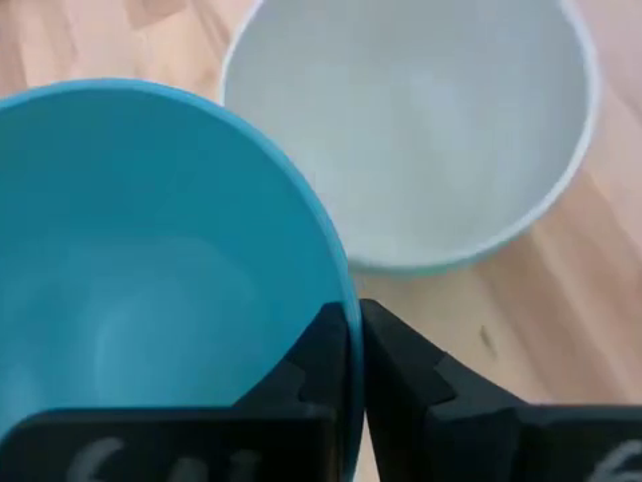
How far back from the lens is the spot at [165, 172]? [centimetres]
13.2 centimetres

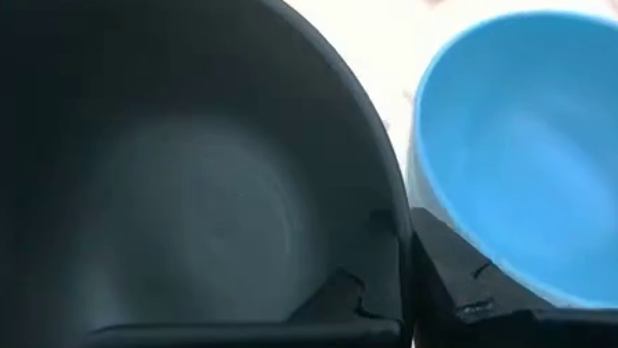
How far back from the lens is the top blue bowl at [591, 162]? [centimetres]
23.9 centimetres

